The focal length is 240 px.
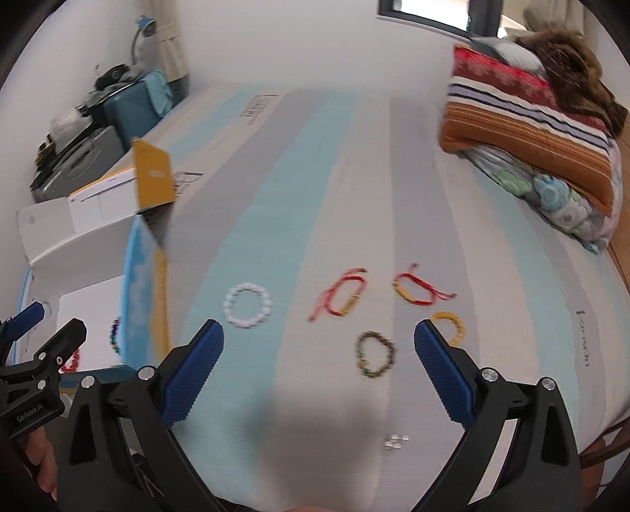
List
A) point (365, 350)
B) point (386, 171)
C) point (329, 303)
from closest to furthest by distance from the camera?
point (365, 350), point (329, 303), point (386, 171)

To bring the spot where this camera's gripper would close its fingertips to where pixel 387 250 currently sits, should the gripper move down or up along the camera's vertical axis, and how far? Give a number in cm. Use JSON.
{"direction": "up", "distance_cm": 4.8}

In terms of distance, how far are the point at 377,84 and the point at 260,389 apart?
3.818 feet

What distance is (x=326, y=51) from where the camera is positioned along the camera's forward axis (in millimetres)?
780

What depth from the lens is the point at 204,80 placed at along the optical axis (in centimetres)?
91.8

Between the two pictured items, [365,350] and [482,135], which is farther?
[482,135]

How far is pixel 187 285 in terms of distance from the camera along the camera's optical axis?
348 millimetres

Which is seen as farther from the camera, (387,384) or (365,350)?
(365,350)

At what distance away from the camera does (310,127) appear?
2.331 feet

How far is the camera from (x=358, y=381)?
27.7cm

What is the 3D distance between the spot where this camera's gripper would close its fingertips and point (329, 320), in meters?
0.203

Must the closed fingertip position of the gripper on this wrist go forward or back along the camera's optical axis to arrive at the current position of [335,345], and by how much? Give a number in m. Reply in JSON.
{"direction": "forward", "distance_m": 0.175}

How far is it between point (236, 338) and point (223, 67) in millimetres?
1255

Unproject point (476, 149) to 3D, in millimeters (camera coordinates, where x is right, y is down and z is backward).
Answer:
(504, -350, -615)

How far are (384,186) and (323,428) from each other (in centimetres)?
49.8

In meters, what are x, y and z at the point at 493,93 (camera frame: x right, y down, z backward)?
(0.548, -0.521, -0.486)

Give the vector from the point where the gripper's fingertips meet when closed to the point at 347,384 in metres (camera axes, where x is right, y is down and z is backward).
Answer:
(0.031, 0.123, -0.145)

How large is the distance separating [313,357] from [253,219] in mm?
280

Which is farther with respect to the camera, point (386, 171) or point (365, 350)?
point (386, 171)

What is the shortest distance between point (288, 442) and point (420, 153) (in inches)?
30.43

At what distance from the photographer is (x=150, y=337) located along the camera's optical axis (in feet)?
0.786

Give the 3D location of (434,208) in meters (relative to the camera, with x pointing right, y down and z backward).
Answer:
(0.255, -0.109, -0.497)

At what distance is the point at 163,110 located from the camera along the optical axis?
0.841m

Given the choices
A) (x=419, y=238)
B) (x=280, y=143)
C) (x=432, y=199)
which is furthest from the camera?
(x=280, y=143)

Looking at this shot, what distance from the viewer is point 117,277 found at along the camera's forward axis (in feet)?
1.124

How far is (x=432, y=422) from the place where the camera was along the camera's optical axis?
23.9 cm

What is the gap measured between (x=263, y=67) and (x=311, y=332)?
1.170 metres
